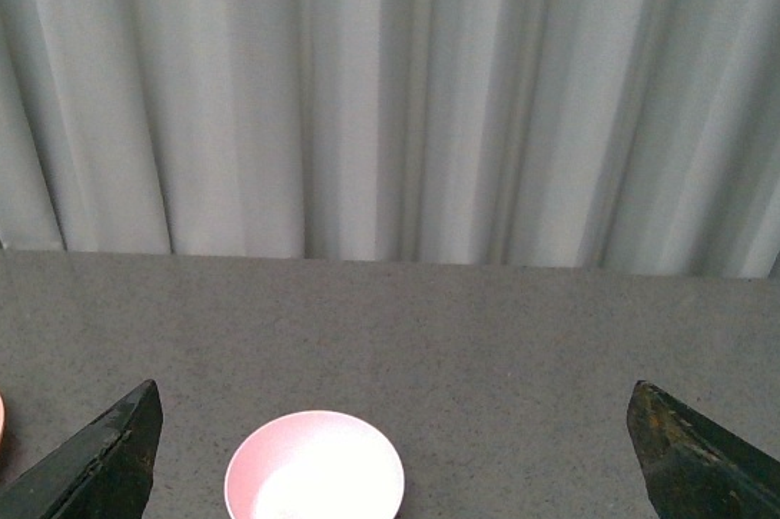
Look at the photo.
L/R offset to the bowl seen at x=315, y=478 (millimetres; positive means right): -25
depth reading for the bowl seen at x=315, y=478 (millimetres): 436
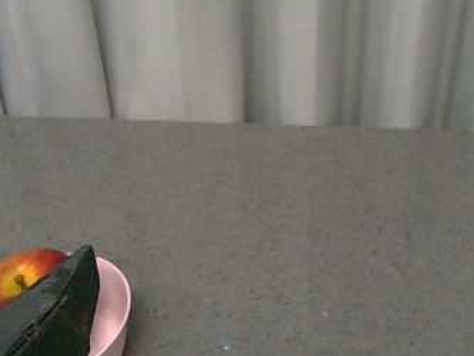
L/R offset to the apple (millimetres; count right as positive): -180
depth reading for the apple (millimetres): 393
